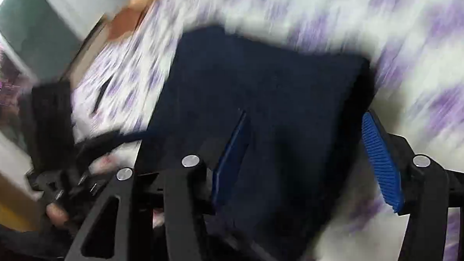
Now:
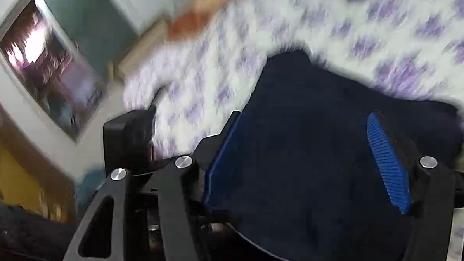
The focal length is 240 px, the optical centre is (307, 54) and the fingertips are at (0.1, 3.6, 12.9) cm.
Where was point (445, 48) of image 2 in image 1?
[360, 0]
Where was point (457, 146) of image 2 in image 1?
[370, 93]
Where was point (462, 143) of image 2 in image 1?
[375, 89]
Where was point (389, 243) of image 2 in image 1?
[318, 206]
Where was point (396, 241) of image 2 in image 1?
[322, 203]
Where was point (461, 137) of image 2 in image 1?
[373, 82]
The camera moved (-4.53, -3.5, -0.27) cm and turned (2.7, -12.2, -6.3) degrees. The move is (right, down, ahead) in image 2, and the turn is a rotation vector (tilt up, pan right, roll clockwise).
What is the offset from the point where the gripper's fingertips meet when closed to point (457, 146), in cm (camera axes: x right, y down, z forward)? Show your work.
In image 1: (370, 93)
Lens distortion: too large to triangulate
Depth ~ 15.9 cm
Right of the camera ~ 12.5 cm
Down from the camera ~ 7.6 cm
Offset = (right, down, depth) - fingertips = (12.5, 7.6, 15.9) - (0.1, 3.6, 12.9) = (12.4, 4.0, 3.0) cm
Would closing now pinch that exact spot? no
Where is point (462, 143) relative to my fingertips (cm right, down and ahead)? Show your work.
In image 1: (375, 89)
Lens distortion: too large to triangulate
Depth ~ 16.4 cm
Right of the camera ~ 13.3 cm
Down from the camera ~ 7.6 cm
Offset = (right, down, depth) - fingertips = (13.3, 7.6, 16.4) - (0.1, 3.6, 12.9) = (13.2, 4.0, 3.5) cm
Would closing now pinch that exact spot? no
